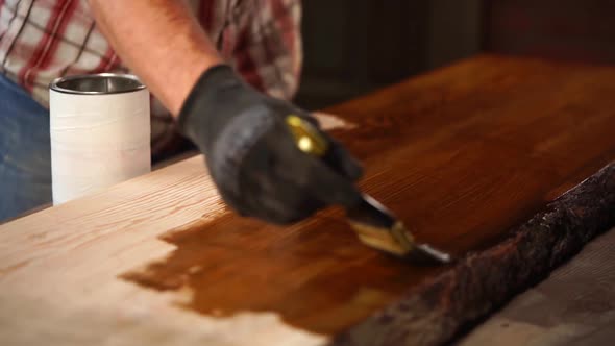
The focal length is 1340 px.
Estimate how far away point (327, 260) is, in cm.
124.5
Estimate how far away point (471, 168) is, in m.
1.525
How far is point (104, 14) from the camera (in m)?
1.305
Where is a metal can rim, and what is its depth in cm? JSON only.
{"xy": [93, 76], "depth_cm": 146.1}
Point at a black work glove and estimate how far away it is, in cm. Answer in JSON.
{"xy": [263, 152], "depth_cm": 113.2}
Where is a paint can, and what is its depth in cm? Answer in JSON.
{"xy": [97, 132], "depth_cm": 139.3}
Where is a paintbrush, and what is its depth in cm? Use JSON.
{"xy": [369, 208], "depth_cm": 117.7}
